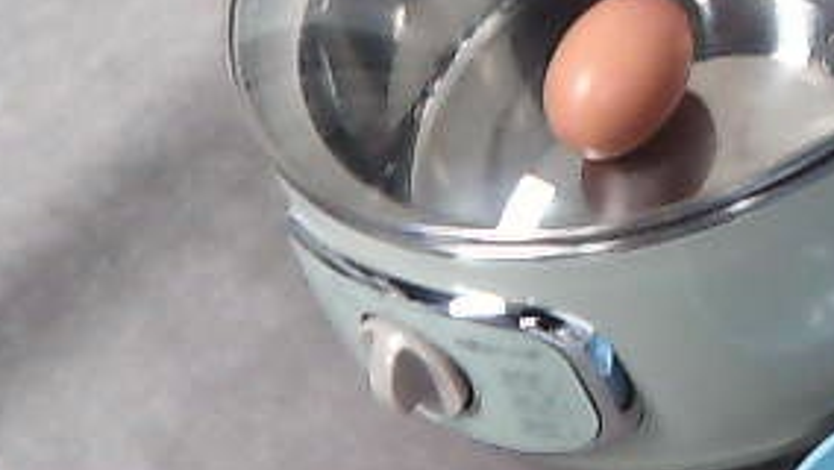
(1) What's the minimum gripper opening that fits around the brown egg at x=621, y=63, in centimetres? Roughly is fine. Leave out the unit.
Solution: 6
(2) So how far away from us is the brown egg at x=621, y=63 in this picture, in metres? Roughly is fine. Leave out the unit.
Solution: 0.42
